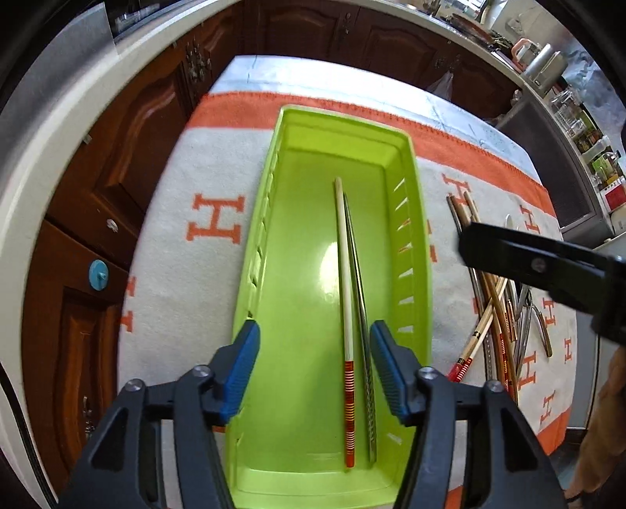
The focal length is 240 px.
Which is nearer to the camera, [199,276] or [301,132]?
[199,276]

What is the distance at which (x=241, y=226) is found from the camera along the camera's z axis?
187 millimetres

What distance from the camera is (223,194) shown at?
0.633ft

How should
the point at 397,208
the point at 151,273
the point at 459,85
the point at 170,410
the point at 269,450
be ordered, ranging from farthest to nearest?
the point at 459,85 > the point at 397,208 > the point at 151,273 > the point at 269,450 > the point at 170,410

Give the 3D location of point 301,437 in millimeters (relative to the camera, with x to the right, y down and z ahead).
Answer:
(-8, 127, 144)

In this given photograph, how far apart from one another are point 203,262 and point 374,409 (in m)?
0.17

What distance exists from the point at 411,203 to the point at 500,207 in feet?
0.67

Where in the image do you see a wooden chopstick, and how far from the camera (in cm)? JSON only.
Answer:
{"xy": [343, 274], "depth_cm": 18.4}

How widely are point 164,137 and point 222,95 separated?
0.570 ft

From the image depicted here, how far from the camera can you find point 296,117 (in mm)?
185

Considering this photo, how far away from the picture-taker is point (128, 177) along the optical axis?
0.26 m

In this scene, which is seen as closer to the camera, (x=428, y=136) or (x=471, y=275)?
(x=471, y=275)

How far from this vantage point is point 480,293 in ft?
0.67

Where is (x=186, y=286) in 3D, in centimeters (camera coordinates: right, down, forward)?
(-9.5, 1.6, 16.6)

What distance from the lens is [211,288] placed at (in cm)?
16.9

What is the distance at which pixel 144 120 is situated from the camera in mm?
250

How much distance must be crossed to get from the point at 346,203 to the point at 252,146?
0.359 feet

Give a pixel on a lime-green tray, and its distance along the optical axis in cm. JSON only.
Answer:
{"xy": [340, 118], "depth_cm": 18.3}

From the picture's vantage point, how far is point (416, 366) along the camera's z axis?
0.08 metres
